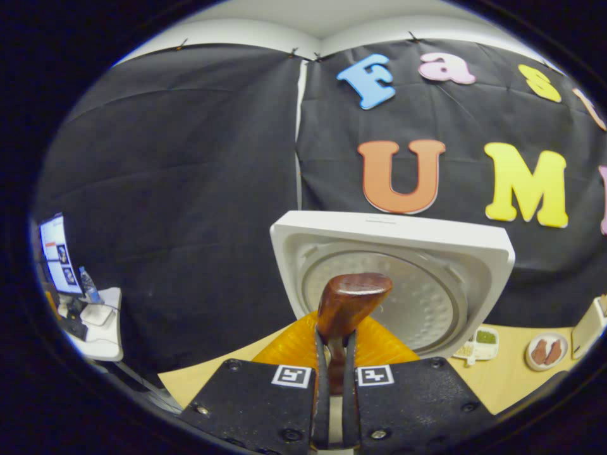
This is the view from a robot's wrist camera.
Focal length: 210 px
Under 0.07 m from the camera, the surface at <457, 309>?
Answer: No
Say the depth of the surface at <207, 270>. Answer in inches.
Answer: It's 36.6 in away.
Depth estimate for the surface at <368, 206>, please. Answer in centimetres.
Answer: Looks like 70.8 cm.
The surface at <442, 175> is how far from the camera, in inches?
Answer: Around 21.1 in.
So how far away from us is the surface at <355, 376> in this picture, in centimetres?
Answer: About 5.8 cm.
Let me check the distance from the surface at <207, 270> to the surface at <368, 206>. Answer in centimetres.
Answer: Roughly 83.3 cm in a straight line.
